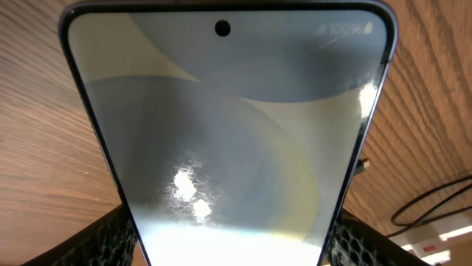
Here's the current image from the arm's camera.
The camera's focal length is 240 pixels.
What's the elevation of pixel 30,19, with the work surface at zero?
0.0 cm

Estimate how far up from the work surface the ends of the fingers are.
7.2 cm

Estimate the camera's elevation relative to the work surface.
10.9 cm

